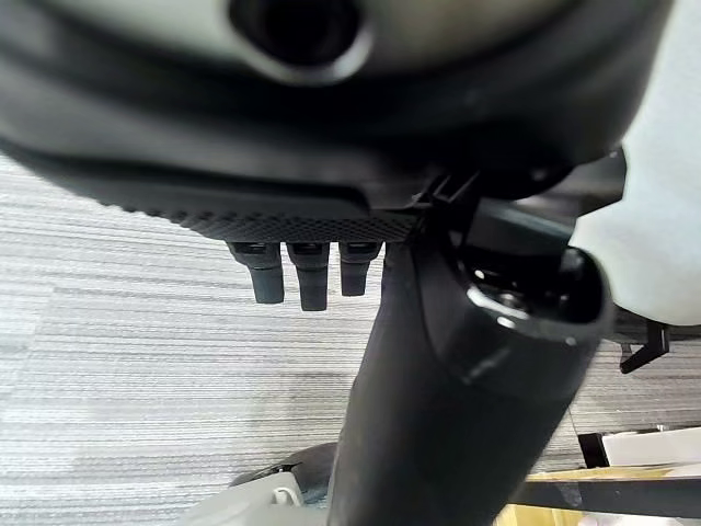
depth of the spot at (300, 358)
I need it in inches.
24.2 in.
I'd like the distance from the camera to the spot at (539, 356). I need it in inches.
2.0 in.
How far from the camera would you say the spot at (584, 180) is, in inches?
2.4 in.
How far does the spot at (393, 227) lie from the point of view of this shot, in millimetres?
72 mm.
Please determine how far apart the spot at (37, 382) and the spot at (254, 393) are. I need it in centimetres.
34.1 cm.
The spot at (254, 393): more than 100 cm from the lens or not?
No.
